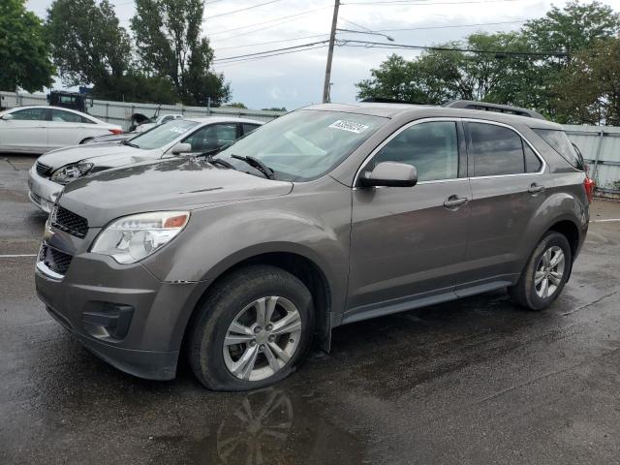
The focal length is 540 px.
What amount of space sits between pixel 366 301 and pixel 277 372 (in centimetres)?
80

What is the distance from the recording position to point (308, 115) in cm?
443

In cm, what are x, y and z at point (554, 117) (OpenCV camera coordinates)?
(1780, -835, 3947)

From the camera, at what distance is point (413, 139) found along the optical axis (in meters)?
3.97

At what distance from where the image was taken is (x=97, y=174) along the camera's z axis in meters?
3.71

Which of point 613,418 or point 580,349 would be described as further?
point 580,349

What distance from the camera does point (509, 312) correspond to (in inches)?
201

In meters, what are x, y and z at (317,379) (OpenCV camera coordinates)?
(0.05, 0.95, 3.53)

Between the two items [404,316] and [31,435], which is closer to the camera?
[31,435]

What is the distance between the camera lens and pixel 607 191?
1580cm

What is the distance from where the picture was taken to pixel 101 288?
288 cm

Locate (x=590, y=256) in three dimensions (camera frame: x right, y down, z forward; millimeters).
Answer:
(3970, 336, 7680)

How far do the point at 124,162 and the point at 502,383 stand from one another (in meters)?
5.46

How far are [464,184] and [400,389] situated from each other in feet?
5.42

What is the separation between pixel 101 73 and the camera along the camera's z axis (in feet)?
214

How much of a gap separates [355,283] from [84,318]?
1.66 m

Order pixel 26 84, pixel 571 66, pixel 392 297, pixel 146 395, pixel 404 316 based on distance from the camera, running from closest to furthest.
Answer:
pixel 146 395, pixel 392 297, pixel 404 316, pixel 571 66, pixel 26 84

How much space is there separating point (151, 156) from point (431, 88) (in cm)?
5271

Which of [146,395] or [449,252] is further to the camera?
[449,252]

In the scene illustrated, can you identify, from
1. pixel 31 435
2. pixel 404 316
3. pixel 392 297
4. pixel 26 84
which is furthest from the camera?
pixel 26 84

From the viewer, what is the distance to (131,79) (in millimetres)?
63469

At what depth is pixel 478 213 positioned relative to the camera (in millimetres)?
4211

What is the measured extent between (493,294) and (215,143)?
16.0ft
